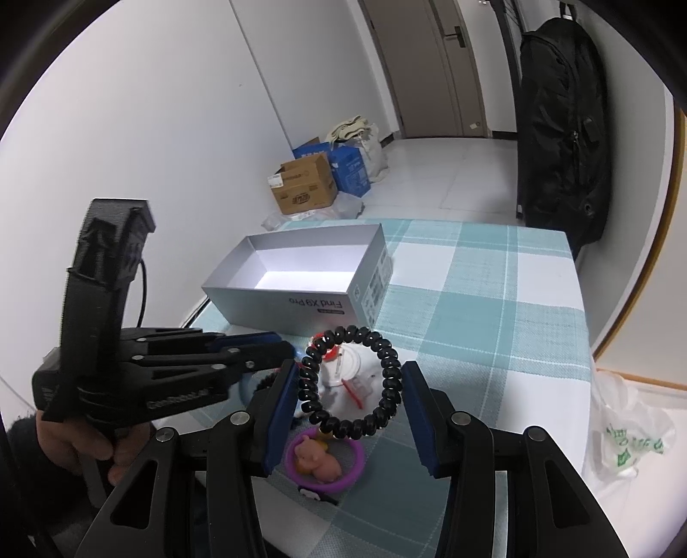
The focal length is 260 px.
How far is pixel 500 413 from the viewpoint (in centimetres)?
14.7

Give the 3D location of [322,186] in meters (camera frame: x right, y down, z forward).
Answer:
(-0.121, -0.496, 1.101)

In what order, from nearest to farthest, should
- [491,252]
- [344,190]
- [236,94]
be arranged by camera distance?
1. [491,252]
2. [236,94]
3. [344,190]

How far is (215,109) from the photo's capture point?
82.7 centimetres

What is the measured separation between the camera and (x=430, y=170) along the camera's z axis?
1.51m

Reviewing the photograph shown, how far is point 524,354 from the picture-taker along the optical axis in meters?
0.17

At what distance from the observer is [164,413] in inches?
3.60

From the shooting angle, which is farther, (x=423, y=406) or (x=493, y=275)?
(x=493, y=275)

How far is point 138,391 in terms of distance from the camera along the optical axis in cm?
8.3

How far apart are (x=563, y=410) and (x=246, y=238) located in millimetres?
373

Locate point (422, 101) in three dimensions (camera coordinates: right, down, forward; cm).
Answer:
(66.7, -179.0, 186.2)

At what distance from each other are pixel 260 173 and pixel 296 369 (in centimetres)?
128.1

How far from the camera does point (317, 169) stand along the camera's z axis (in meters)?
1.05

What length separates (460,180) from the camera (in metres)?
1.31

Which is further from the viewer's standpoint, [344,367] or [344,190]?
[344,190]

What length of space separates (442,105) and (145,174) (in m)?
2.31

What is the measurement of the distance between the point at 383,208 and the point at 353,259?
1080mm

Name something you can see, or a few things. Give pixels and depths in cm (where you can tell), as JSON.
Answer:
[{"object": "cardboard box", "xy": [303, 185], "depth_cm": 110.3}, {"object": "closed door", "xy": [429, 65]}, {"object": "black bag", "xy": [563, 128]}, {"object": "cloth", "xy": [493, 300], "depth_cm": 21.5}, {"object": "bead bracelet", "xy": [352, 381]}, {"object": "pale tiled floor", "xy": [434, 171], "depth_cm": 147.5}]
